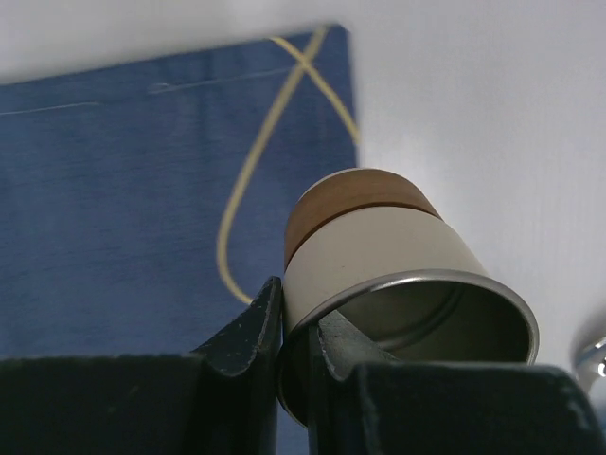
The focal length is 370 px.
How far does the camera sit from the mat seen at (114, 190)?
Somewhere near 0.251 meters.
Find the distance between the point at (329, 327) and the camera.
0.092 meters.
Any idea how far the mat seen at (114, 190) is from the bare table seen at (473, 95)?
Roughly 0.244 meters in a straight line.
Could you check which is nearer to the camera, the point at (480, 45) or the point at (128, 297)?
The point at (480, 45).
